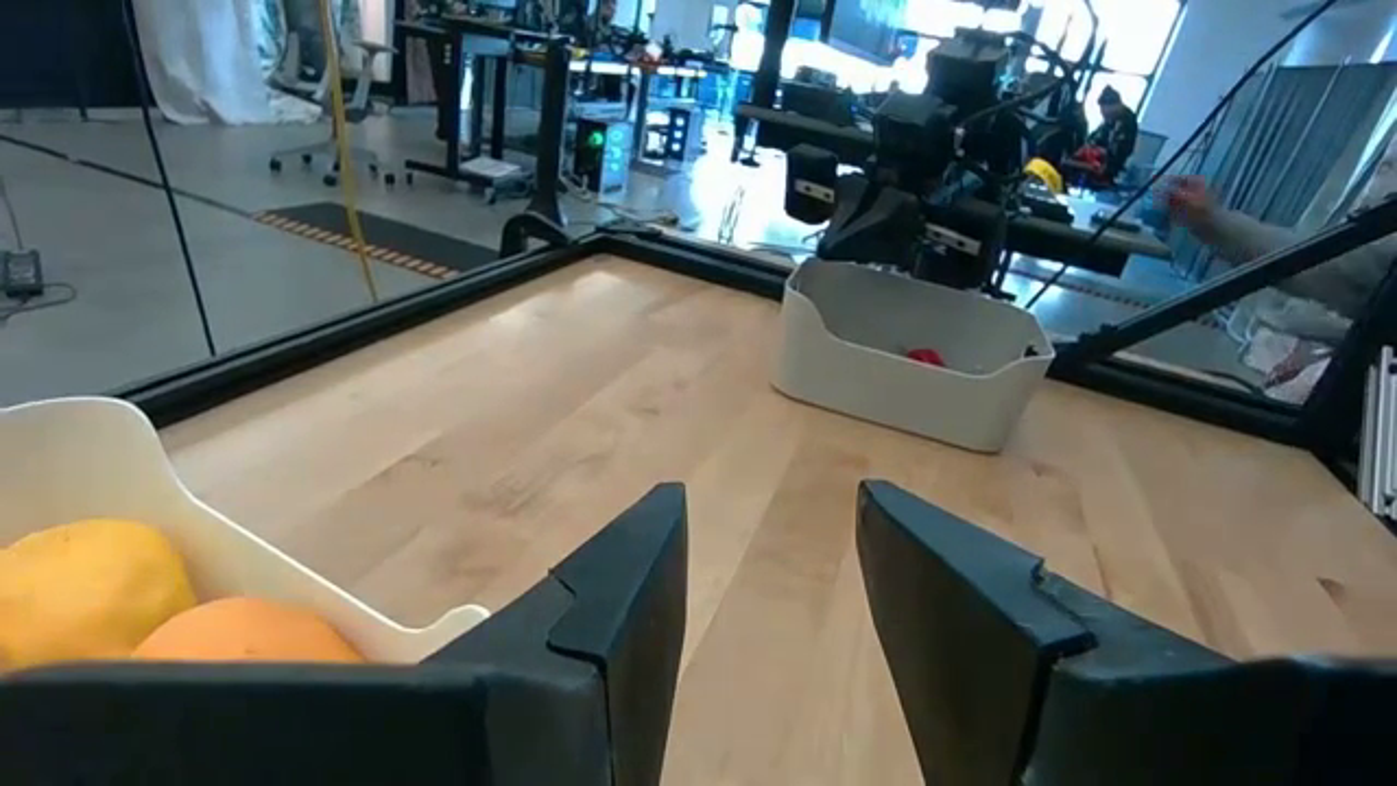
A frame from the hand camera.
> If the robot picked up the white basket at (x=865, y=315), which horizontal direction would it need to carry it to reach the round orange-yellow toy fruit at (x=234, y=629)?
Left
> With the gripper camera view in mind, would the white basket at (x=865, y=315) be narrower than 14 centimeters? (yes/no)
No
> If the round orange-yellow toy fruit at (x=234, y=629) stays put, does the white basket at (x=865, y=315) need a nudge closer to the camera or farther from the camera to meet it?
Closer
> To drag the white basket at (x=865, y=315) across to the round orange-yellow toy fruit at (x=234, y=629), does it go up or down in the image?
Down
